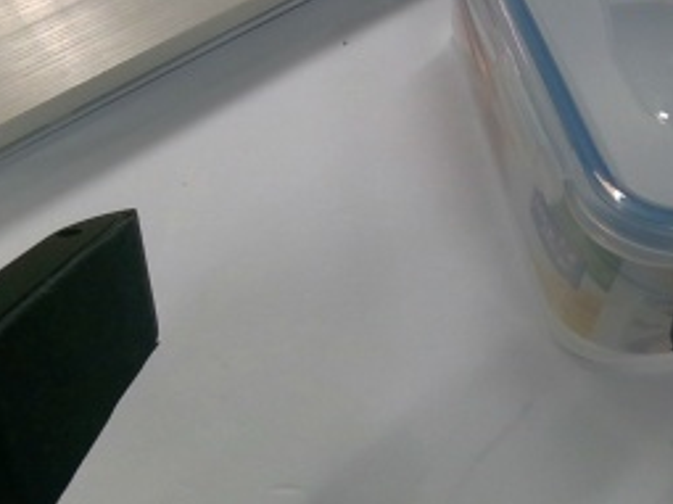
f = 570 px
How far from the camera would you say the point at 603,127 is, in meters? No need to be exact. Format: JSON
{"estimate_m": 0.12}
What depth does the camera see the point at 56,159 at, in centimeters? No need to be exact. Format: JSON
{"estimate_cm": 24}
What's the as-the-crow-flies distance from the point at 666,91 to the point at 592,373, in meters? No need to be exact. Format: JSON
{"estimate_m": 0.08}
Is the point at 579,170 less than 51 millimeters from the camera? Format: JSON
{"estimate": false}
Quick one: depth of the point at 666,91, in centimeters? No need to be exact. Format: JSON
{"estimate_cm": 13}
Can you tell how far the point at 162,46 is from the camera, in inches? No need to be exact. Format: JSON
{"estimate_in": 10}
